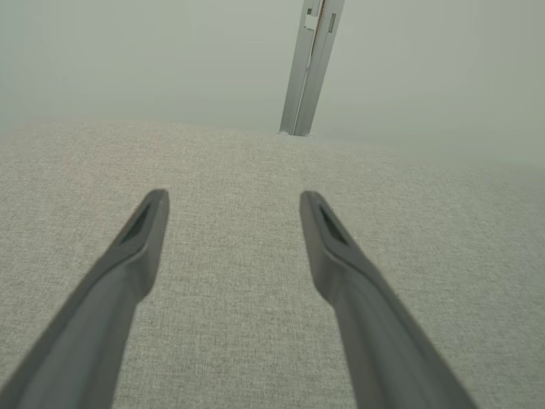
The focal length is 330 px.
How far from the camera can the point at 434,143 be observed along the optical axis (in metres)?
0.822

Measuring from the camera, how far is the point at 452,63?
716 mm

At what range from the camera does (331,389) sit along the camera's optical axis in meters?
0.193

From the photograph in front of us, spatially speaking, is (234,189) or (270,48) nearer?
(234,189)

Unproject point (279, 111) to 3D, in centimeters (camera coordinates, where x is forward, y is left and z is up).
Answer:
(75.1, -1.6, 21.4)

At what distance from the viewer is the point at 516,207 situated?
1.250ft

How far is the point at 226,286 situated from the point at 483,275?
0.202 metres

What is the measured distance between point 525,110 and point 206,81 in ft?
2.353

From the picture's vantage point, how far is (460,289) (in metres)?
0.265

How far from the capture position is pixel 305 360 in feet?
0.660

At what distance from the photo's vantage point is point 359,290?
75 mm

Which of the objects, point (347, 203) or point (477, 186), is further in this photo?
point (477, 186)

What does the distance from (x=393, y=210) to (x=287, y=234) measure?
0.116m

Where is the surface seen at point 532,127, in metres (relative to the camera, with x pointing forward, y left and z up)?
(0.817, -0.597, 0.179)

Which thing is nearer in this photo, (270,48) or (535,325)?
(535,325)

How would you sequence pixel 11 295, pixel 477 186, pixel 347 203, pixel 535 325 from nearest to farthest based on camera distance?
pixel 11 295 < pixel 535 325 < pixel 347 203 < pixel 477 186

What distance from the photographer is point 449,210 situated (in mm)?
349

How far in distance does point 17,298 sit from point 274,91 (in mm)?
639

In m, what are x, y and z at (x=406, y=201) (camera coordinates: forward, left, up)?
(0.350, -0.133, 0.004)

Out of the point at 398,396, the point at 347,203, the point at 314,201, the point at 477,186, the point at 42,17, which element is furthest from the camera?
the point at 42,17

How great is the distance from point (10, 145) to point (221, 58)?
1.500 feet

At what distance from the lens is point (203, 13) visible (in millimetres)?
616

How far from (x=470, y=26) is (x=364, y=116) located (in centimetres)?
25.8
